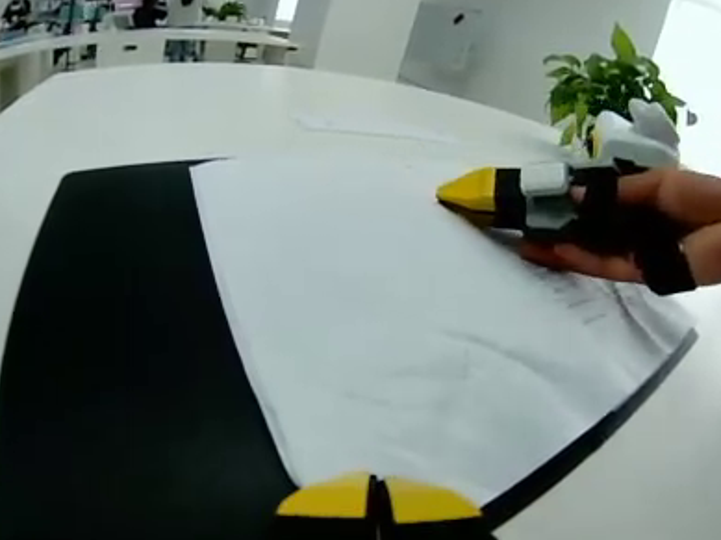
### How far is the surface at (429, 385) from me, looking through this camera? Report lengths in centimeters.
15.6

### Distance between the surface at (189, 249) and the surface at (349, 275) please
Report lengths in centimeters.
9.0

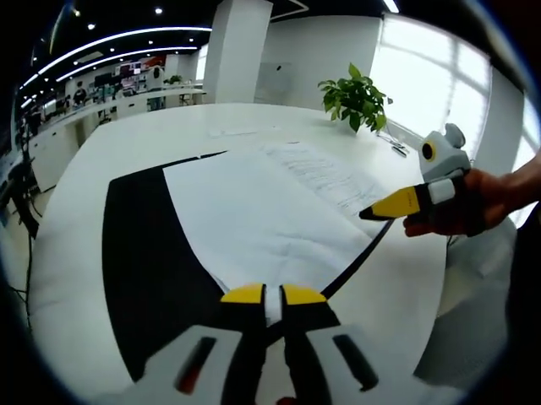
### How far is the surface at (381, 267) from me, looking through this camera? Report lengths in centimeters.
18.3

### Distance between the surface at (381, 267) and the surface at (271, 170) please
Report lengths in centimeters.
23.0

